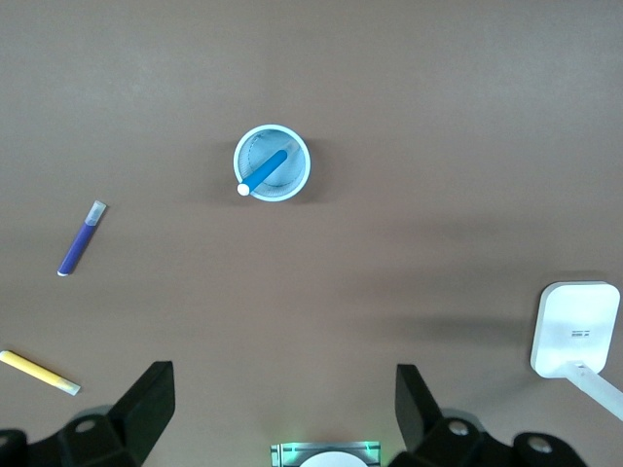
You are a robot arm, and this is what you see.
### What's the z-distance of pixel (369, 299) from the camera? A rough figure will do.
Pixel (369, 299) lies at roughly 60 cm from the camera.

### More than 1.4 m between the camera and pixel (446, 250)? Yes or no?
No

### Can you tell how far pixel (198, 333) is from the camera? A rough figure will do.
From where the picture was taken, pixel (198, 333) is about 61 cm away.

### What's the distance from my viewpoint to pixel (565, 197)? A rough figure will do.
The camera sees pixel (565, 197) at a depth of 56 cm.

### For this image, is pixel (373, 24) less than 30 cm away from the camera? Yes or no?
No

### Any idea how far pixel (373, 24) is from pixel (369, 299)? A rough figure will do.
In the real scene, pixel (373, 24) and pixel (369, 299) are separated by 39 cm, point to point.

